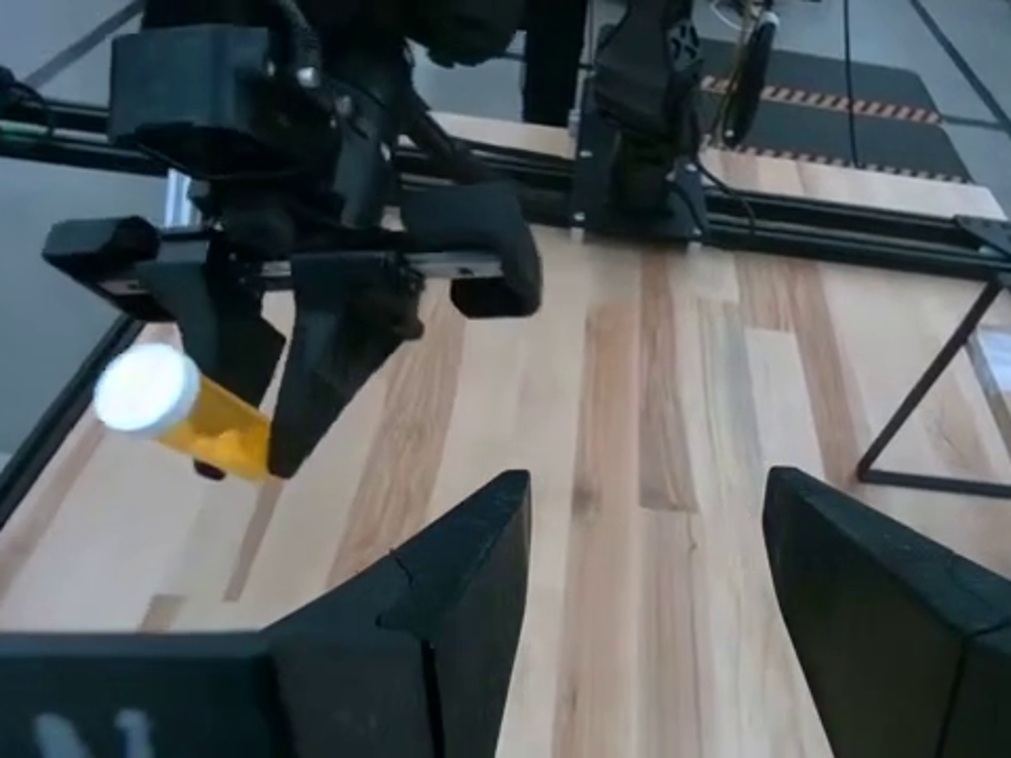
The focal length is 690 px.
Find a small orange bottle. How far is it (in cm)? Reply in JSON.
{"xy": [163, 403], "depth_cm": 18.4}
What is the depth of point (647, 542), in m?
0.426
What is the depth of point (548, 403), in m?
0.492
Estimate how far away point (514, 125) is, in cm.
74.5
